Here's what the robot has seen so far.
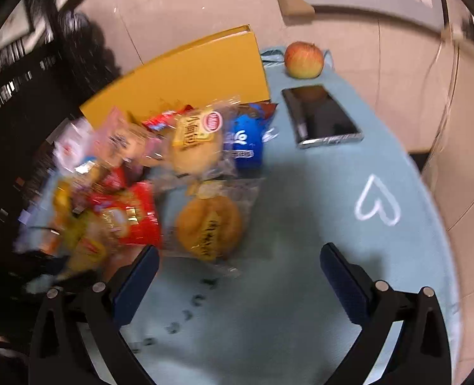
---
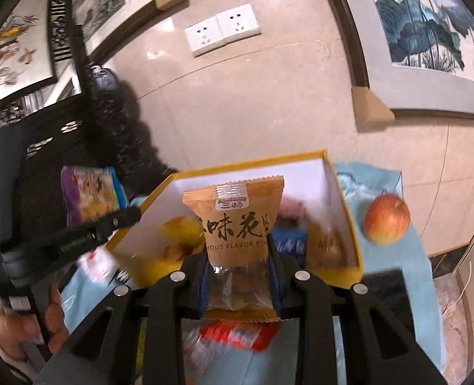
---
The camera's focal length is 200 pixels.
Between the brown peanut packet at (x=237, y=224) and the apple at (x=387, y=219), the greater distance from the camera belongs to the apple.
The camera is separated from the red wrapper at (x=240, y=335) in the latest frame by 17.2 centimeters.
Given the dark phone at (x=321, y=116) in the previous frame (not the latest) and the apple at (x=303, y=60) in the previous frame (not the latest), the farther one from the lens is the apple.
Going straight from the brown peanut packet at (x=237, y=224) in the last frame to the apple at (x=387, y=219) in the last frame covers 23.3 centimeters.
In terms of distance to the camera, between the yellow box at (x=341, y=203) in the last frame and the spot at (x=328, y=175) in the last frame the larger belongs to the spot at (x=328, y=175) in the last frame.
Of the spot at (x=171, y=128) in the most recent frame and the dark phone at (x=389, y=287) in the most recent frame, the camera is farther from the spot at (x=171, y=128) in the most recent frame.
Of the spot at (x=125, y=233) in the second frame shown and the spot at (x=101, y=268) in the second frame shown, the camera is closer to the spot at (x=125, y=233) in the second frame shown.
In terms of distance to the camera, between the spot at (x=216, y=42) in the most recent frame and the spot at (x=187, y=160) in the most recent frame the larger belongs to the spot at (x=187, y=160) in the most recent frame.
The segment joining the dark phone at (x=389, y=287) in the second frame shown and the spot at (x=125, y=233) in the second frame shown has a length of 40.1 centimeters.
